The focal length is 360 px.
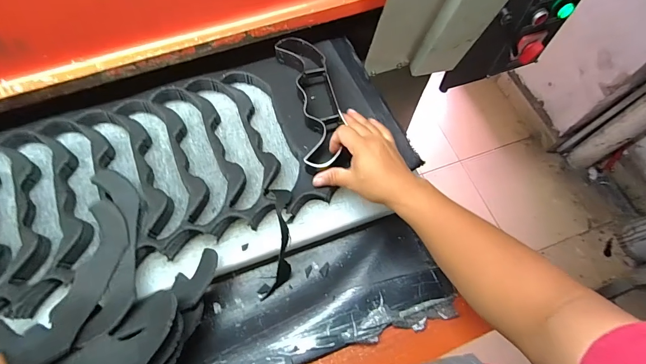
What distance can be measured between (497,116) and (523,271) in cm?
170.2

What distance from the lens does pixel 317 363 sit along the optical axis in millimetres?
435

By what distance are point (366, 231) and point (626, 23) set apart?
1338mm

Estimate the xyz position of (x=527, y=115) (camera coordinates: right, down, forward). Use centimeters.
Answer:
(99.5, -32.5, 172.9)

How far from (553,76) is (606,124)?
294 mm

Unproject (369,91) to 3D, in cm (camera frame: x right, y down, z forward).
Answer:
(7.1, -14.0, 54.9)

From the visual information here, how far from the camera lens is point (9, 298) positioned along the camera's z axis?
42.2 cm

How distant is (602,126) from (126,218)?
176.7 cm

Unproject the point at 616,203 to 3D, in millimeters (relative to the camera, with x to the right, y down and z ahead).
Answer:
(1329, 98, 1613)

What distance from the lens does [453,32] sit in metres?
0.578

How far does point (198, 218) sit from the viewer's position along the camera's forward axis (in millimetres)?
484

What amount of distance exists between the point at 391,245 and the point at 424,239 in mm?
84

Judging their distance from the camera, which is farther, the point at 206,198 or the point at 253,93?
the point at 253,93

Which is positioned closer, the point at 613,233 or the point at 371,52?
the point at 371,52

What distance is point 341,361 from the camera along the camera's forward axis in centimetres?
43.6

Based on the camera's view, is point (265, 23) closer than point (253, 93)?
Yes

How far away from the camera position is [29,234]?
45.3cm

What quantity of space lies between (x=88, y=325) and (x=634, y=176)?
2022mm

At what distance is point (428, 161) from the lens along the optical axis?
1.782 m

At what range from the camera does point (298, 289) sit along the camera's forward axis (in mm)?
482

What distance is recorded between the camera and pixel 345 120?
19.39 inches

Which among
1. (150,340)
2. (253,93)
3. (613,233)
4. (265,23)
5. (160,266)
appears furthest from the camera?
(613,233)

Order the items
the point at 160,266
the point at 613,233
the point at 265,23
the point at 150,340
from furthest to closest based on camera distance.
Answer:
the point at 613,233 > the point at 265,23 > the point at 160,266 > the point at 150,340
